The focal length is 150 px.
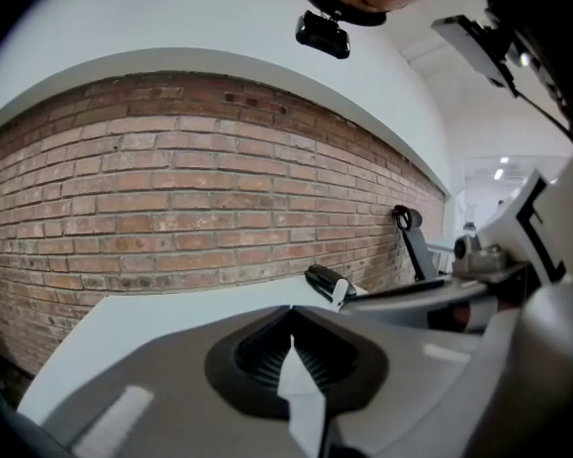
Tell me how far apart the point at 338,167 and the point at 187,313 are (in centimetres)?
71.8

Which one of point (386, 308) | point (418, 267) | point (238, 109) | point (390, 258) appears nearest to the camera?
point (386, 308)

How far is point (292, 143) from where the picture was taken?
48.2cm

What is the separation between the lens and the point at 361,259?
2.325 ft

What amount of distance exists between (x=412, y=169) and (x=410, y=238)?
2.436 ft

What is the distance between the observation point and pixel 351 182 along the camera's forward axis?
2.056 feet

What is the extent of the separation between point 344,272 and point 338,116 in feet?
2.374

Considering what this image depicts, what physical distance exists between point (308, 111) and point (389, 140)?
1.670 feet

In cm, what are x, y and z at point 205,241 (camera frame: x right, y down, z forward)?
(-23.0, 3.6, 39.3)

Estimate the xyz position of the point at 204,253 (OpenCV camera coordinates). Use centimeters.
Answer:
(-23.6, 7.1, 39.4)

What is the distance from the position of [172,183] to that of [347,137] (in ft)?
2.323

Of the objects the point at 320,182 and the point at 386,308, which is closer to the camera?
the point at 386,308

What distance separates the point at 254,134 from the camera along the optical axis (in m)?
0.422

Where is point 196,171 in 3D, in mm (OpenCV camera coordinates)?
(-249, -160, 364)

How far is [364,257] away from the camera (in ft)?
2.363

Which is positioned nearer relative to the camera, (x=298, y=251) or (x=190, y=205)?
(x=190, y=205)

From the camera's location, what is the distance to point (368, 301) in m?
0.091

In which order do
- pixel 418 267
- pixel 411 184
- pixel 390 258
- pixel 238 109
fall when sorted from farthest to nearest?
pixel 411 184
pixel 390 258
pixel 418 267
pixel 238 109

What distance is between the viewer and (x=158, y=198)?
0.326 metres

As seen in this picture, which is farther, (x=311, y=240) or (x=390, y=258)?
(x=390, y=258)

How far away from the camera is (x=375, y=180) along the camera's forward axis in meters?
0.710

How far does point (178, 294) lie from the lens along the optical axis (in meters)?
0.360

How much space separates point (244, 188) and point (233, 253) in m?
0.199
